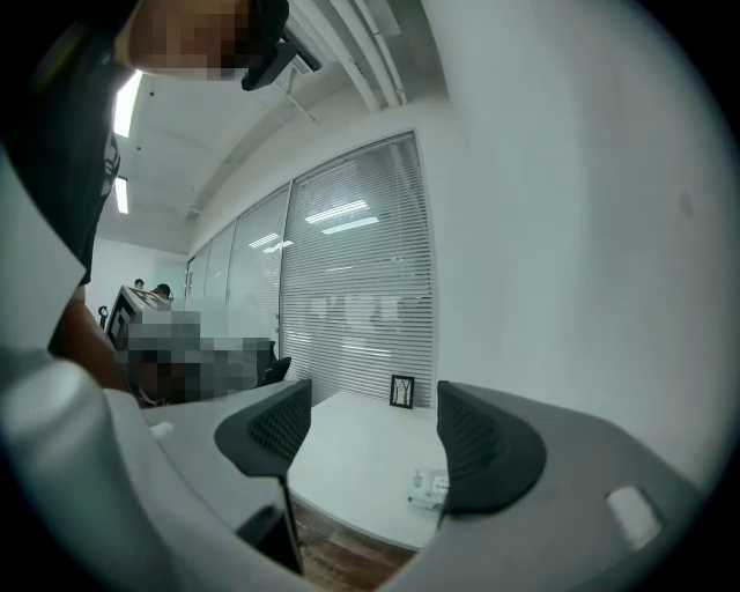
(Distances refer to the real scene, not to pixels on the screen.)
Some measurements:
measured distance pixel (490, 297) to pixel (264, 249) - 1.782 m
pixel (264, 249) or pixel (524, 245) in front - Pixel (524, 245)
pixel (346, 326) depth value - 1.019 m
camera-to-pixel (298, 328) distance - 1.189 m
pixel (386, 309) to pixel (304, 145) straight line - 1.831 m
pixel (304, 145) distance to camera - 1.399 m
distant one of pixel (490, 297), pixel (386, 309) - Pixel (386, 309)
